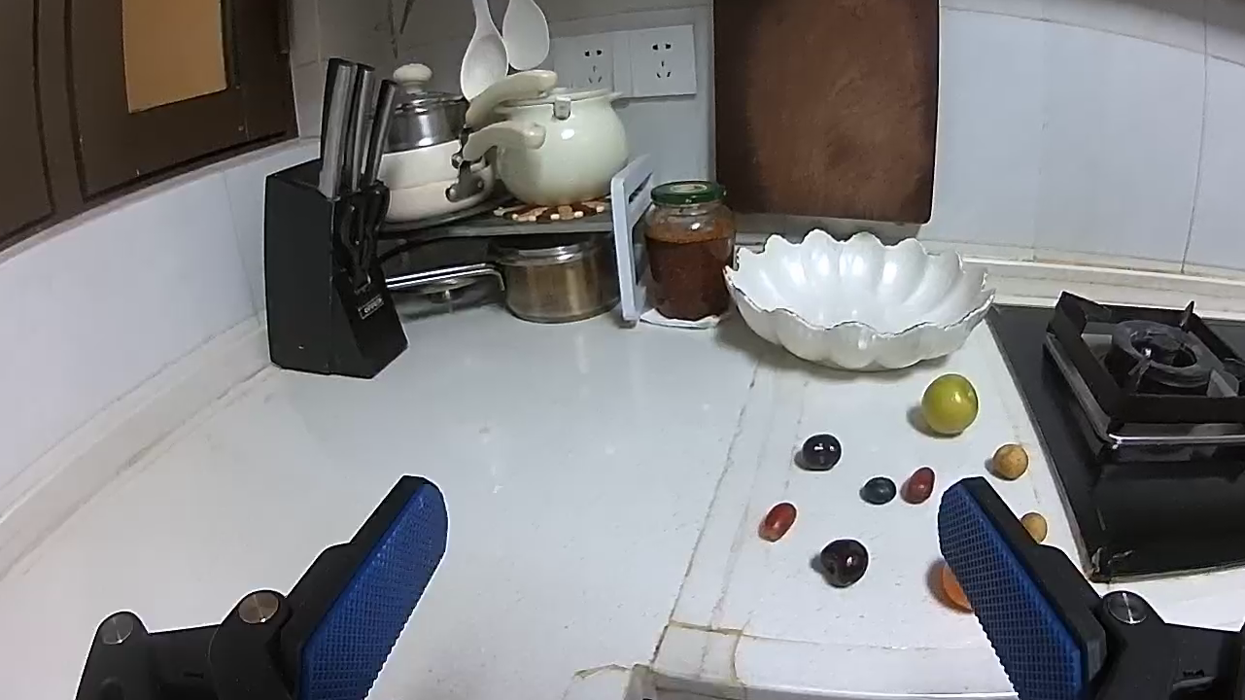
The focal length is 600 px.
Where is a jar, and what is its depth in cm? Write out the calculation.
Position in the image: (688, 254)
Endpoints: (689, 180), (689, 322)
Size in the image = 322 − 180 = 142 px
True size ≈ 15.8 cm
Depth = focal length × true size ÷ size in the image = 600 × 15.8 ÷ 142 = 66.8 cm
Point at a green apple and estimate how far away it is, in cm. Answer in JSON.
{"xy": [949, 403], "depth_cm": 43.5}
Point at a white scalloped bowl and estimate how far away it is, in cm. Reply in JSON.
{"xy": [859, 296], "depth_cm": 69.9}
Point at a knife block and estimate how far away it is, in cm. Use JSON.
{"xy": [329, 272], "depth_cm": 52.3}
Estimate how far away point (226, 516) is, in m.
0.360
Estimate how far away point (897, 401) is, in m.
0.505
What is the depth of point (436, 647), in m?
0.280
